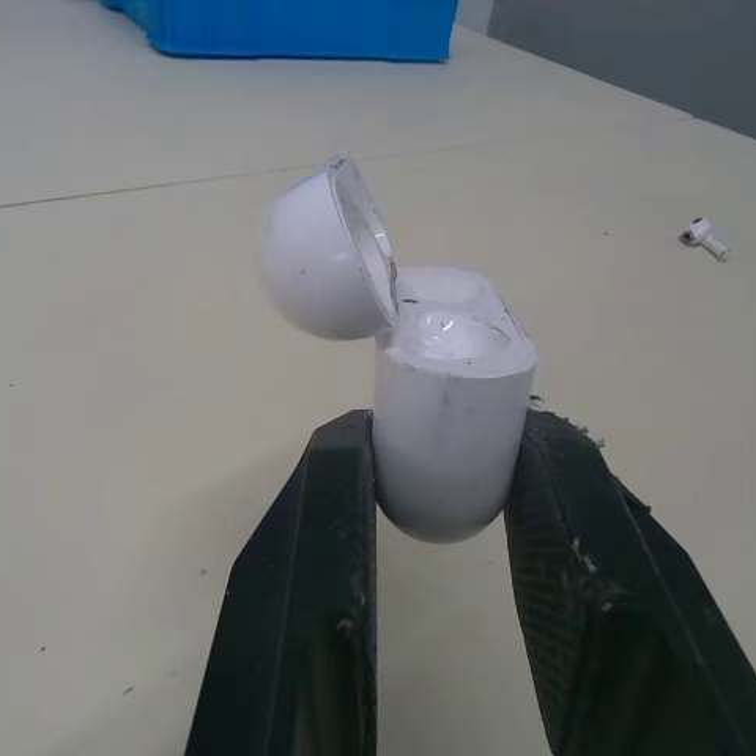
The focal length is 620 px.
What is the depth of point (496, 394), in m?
0.07
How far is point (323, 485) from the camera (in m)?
0.07
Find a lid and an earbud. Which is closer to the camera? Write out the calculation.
Lid: pixel (329, 274), depth ≈ 7.3 cm
Earbud: pixel (700, 229), depth ≈ 34.3 cm
Comparison: 7.3 < 34.3
Answer: lid
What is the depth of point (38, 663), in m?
0.12
